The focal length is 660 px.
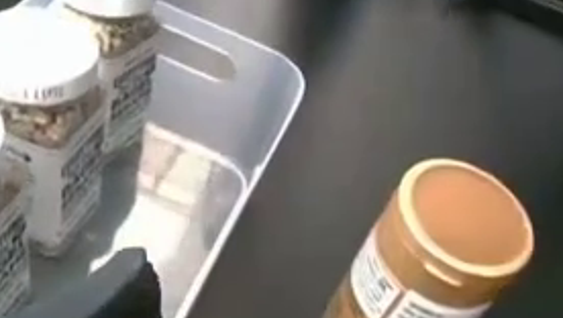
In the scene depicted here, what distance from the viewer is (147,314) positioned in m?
0.098

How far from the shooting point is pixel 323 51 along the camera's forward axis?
1.711ft

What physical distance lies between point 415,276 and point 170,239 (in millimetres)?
149

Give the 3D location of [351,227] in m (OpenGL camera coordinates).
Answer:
(0.044, -0.042, -0.402)

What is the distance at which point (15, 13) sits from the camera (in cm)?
27.6

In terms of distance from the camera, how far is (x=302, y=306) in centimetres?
35.3

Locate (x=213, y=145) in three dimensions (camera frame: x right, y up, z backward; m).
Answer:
(-0.040, 0.008, -0.400)

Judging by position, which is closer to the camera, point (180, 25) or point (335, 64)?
point (180, 25)

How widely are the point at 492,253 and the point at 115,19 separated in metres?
0.199

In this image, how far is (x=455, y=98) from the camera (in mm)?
529

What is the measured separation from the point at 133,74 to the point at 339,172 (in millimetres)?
155

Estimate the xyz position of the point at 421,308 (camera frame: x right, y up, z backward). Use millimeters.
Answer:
(58, -62, -269)

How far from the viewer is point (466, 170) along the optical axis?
0.283 meters

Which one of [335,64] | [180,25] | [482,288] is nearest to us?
[482,288]

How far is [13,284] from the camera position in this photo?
276 mm

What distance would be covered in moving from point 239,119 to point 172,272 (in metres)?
0.094

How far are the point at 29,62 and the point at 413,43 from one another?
38.0 centimetres

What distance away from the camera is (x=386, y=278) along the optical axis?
27.3cm

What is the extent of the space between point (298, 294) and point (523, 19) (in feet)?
1.443

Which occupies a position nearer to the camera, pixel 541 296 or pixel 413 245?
pixel 413 245

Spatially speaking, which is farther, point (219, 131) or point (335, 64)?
point (335, 64)

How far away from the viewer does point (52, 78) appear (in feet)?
0.835

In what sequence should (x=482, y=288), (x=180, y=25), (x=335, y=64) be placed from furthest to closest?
(x=335, y=64) → (x=180, y=25) → (x=482, y=288)
